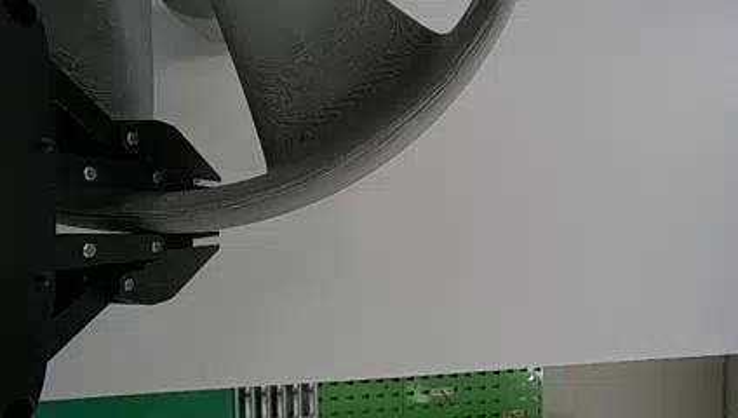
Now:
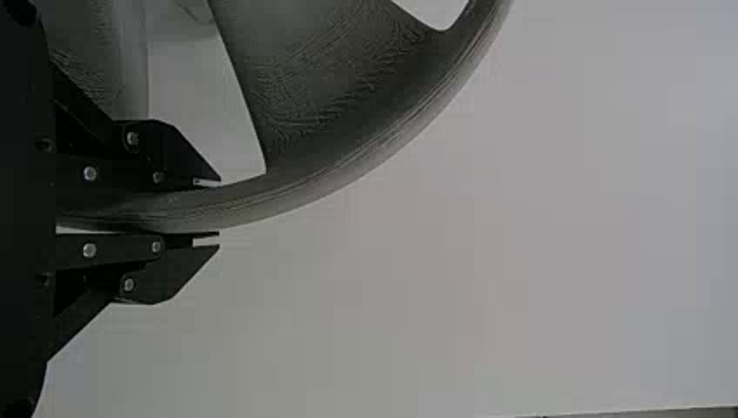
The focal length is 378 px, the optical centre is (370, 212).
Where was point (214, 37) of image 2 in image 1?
[222, 53]
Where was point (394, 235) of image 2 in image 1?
[375, 222]
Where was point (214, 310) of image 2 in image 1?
[224, 288]
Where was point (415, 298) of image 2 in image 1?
[394, 275]
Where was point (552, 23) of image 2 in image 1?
[508, 37]
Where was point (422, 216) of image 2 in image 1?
[399, 205]
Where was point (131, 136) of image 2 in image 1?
on the gripper
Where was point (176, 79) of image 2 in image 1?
[187, 92]
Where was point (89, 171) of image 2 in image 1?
on the gripper
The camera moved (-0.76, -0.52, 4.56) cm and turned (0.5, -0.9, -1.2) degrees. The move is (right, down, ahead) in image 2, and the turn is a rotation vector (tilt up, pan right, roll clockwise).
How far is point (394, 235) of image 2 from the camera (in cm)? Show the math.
In image 1: (375, 222)
Lens distortion: small
With the camera's turn undone = (375, 222) rotated by (-0.5, 0.9, 1.2) degrees = (381, 225)
Parallax in x = 381 - 394 = -13 px
Pixels from centre = 381 - 370 = 11 px
Depth = (focal length * move right - pixels from centre * move ahead) / parallax = (378 * (-0.76) - 11 * 4.56) / (-13) = (-287.28 - 50.16) / (-13) = -337.44 / (-13) = 26.0 cm
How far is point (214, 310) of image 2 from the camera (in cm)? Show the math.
In image 1: (224, 288)
Lens distortion: small
With the camera's turn undone = (224, 288) rotated by (-0.5, 0.9, 1.2) degrees = (229, 288)
Parallax in y = 288 - 310 = -22 px
Pixels from centre = 288 - 212 = 76 px
Depth = (focal length * move down - pixels from centre * move ahead) / parallax = (378 * (-0.52) - 76 * 4.56) / (-22) = (-196.56 - 346.56) / (-22) = -543.12 / (-22) = 24.7 cm
